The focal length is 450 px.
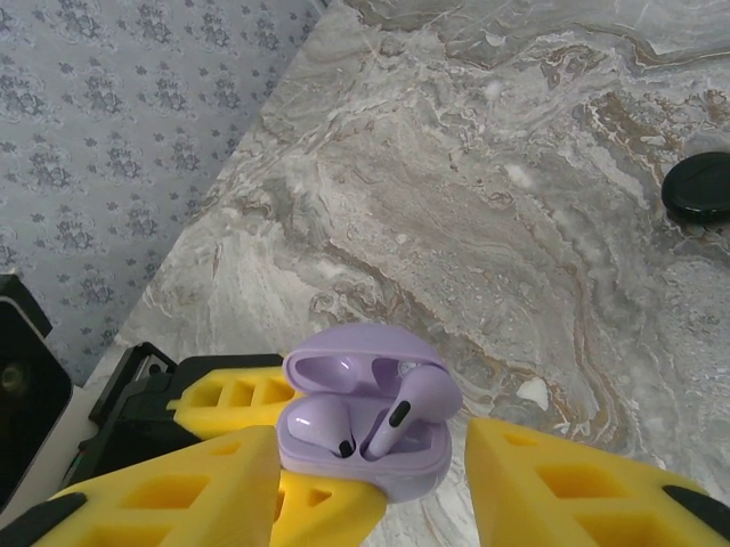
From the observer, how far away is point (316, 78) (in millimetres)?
610

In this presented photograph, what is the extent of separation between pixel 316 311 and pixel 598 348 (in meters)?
0.244

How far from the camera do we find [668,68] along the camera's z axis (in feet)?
1.106

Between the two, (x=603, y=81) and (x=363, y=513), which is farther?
(x=603, y=81)

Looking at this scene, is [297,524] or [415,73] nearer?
[297,524]

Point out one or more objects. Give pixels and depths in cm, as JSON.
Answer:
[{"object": "marble table", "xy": [457, 205], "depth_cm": 39.1}, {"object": "lavender charging case", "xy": [365, 455], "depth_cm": 11.8}, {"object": "lid", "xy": [365, 359], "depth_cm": 12.6}]

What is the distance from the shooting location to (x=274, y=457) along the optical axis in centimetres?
9.1

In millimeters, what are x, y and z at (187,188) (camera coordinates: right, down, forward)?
(-272, -128, 672)

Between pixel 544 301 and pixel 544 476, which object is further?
pixel 544 301

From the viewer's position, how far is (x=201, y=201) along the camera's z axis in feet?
2.282

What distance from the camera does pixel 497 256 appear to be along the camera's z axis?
0.350 m

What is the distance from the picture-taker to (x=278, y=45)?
2.285 ft

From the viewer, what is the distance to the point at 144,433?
0.148 m

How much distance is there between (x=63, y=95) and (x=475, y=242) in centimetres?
52.0

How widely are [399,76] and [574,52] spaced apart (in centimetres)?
19.2

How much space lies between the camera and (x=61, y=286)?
592 mm

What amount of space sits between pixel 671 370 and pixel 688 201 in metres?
0.106

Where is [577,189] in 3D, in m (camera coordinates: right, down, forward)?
(0.160, -0.063, 0.338)
